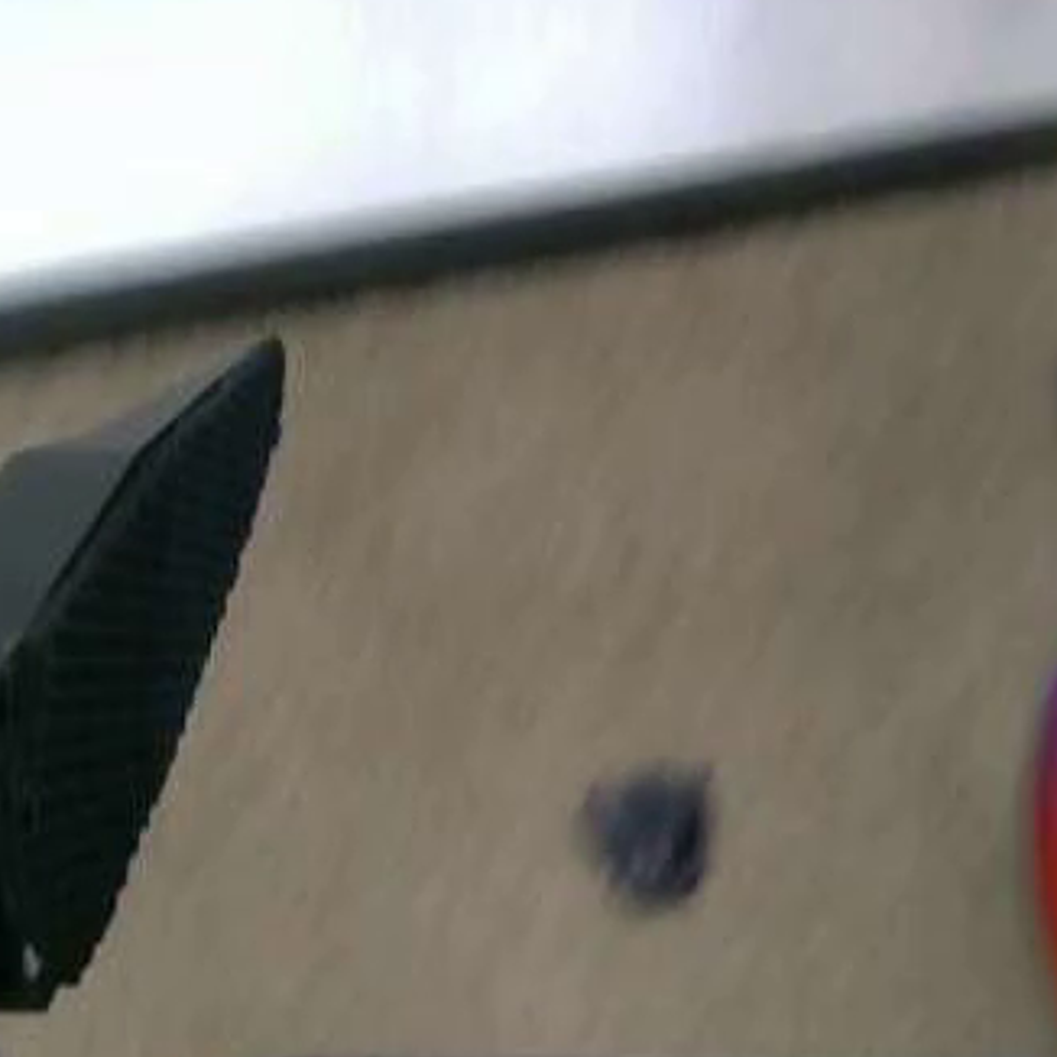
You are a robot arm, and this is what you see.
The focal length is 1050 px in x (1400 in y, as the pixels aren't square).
Operator: How wide is the small dark scrap at (653, 818) from the gripper's point of view in cm? Format: JSON
Robot: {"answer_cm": 5.4}
